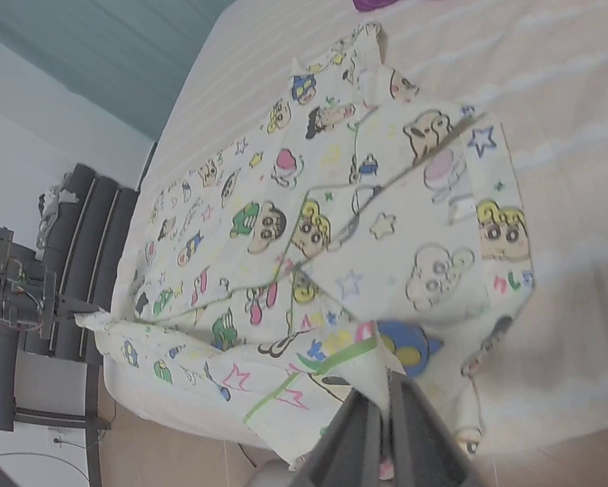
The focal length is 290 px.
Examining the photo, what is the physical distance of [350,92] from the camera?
0.299m

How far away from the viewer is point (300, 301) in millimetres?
242

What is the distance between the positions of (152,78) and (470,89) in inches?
86.18

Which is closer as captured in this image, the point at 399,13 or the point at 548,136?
the point at 548,136

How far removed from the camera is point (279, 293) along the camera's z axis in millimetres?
263

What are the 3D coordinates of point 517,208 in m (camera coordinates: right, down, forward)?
(0.135, -0.021, 0.153)

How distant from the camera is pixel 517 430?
0.417ft

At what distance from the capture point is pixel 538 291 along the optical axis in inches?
5.28

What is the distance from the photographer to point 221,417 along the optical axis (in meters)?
0.277

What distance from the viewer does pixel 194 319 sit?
333 mm

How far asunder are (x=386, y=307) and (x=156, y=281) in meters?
0.384

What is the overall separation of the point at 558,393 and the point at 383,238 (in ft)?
0.516

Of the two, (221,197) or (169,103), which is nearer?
(221,197)

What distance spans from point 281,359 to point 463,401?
120mm

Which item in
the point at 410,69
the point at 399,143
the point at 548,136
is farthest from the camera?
the point at 410,69

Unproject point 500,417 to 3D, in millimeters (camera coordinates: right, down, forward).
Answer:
(110, 107, 133)

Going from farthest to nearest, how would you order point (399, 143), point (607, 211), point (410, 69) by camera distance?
1. point (410, 69)
2. point (399, 143)
3. point (607, 211)

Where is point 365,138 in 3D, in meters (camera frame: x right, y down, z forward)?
(0.051, -0.090, 0.238)

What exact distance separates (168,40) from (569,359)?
214.8 cm

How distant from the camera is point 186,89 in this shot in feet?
2.721

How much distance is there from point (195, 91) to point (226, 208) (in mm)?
554

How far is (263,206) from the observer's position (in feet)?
1.016

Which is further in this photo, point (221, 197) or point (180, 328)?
point (221, 197)
